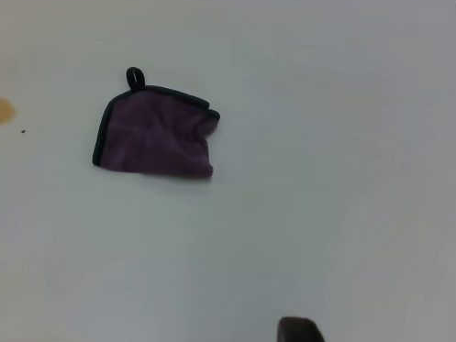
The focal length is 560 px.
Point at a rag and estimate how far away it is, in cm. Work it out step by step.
Position in the image: (156, 140)
Edges: (103, 116), (214, 131)
Size in pixels = √((214 − 103)² + (131 − 116)²) = 112 px
True size ≈ 11.8 cm
Depth = focal length × true size ÷ size in pixels = 560 × 11.8 ÷ 112 = 59.0 cm
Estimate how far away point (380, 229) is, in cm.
54.4
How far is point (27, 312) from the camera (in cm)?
48.2
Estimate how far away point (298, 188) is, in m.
0.563
